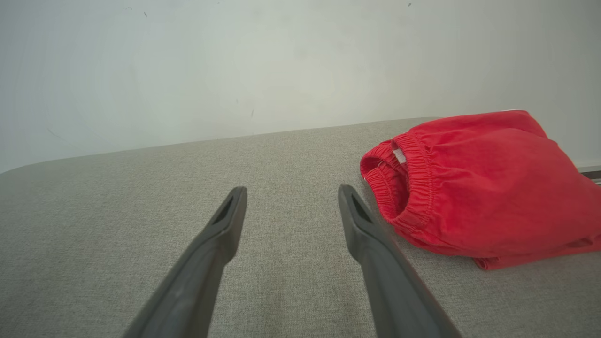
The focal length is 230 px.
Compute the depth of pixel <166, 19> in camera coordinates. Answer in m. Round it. 0.46 meters
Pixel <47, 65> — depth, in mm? 503 millimeters
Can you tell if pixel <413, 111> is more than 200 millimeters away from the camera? yes
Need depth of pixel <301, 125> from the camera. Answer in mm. 582 millimeters
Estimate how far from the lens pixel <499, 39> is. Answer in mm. 472 millimeters
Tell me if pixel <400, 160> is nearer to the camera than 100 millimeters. no
